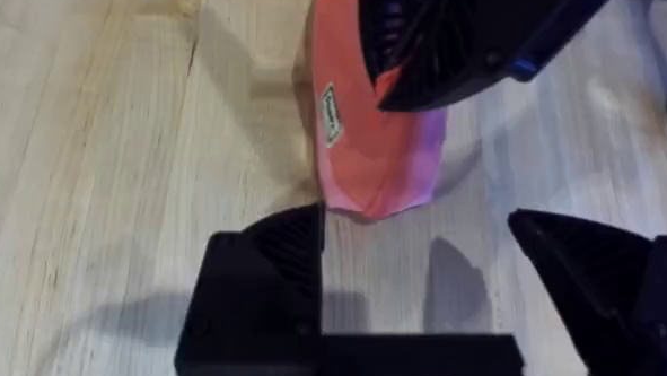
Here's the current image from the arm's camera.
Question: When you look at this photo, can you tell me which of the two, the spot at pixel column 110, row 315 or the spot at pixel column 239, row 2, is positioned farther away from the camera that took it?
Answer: the spot at pixel column 239, row 2

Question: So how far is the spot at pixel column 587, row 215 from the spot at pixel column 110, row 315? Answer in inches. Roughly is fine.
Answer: about 14 inches

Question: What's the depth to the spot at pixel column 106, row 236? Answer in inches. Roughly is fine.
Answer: about 10 inches

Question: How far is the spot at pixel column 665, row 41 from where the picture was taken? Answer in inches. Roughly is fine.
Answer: about 16 inches

